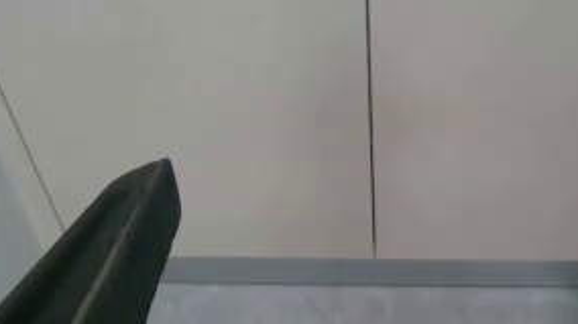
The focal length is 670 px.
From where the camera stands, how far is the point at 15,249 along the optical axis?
2.885 feet

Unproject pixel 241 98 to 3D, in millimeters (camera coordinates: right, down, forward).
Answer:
(-50, -70, 771)

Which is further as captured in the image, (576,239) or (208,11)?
(576,239)

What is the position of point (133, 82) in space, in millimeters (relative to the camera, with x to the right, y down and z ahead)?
(-170, -87, 774)

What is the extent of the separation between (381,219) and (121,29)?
0.393 m

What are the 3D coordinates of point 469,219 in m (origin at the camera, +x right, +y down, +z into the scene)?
(0.243, 0.076, 0.853)

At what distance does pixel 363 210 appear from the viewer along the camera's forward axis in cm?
86.2

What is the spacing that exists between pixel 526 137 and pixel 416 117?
13.5 cm

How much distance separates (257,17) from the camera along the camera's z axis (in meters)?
0.705

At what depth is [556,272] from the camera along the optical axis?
968 mm

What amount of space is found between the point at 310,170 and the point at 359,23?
0.211m

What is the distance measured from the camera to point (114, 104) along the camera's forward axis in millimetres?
794

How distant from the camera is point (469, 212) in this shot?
2.770 ft

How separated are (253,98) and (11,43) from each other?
0.262 metres

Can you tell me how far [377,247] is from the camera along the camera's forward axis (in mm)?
905

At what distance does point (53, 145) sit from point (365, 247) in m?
0.418

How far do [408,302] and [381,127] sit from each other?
13.61 inches

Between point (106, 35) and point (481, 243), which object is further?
point (481, 243)

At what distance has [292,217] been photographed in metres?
0.883

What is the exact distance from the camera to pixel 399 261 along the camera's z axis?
3.272ft
